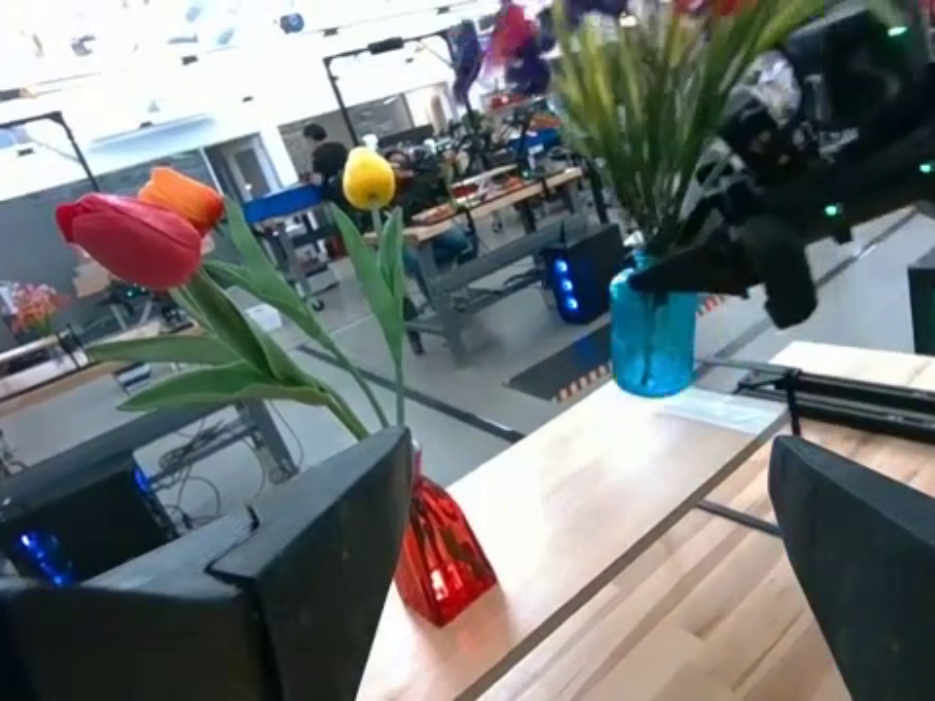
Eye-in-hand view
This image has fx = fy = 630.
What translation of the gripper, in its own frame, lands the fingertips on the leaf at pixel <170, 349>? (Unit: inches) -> Left 7.4in / down 1.7in / forward 7.2in.
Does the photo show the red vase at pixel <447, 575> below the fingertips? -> Yes.
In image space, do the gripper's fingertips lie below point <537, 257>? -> Yes.
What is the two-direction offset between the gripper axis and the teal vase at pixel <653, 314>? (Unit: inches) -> Right 2.7in / down 3.0in.
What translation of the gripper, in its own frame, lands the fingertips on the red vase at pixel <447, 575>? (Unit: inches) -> Left 2.9in / down 8.5in / forward 9.3in.
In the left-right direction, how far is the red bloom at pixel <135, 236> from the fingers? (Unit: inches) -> Left 6.3in.
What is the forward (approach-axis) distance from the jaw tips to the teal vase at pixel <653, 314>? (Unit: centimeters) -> 35.3cm.
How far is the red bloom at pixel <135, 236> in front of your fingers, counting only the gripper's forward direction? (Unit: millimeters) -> 132mm.
